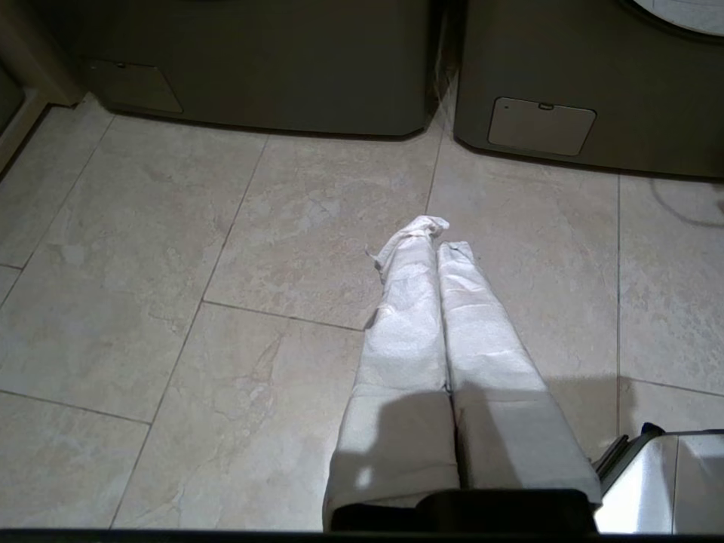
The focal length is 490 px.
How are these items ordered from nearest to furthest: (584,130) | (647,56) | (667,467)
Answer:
1. (667,467)
2. (647,56)
3. (584,130)

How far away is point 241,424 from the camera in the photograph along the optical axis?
2.509ft

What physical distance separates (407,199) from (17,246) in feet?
2.45

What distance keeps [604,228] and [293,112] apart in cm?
62.2

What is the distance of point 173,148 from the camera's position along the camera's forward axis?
1.05m

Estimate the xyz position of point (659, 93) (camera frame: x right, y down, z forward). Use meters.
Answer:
(0.458, -0.274, 0.726)

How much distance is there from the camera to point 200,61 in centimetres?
87.9

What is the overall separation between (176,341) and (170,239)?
20.9cm

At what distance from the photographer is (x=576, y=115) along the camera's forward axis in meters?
0.81

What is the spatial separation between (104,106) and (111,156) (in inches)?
4.84

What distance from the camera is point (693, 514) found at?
0.42m

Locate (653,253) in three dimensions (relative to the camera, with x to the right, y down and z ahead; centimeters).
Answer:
(51.2, -3.3, 82.8)

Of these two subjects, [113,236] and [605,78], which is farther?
[113,236]

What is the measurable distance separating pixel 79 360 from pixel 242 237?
1.115 feet

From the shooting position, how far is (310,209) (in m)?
0.94

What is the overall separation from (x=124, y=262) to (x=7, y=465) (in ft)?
1.20

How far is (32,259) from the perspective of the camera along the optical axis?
94.4 cm

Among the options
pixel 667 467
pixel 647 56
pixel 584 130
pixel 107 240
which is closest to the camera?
pixel 667 467

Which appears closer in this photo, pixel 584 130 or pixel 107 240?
pixel 584 130

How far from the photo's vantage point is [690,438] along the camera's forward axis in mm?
448

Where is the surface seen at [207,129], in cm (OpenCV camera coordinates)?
(-32.9, -30.2, 106.1)

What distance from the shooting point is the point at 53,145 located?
1.07 m
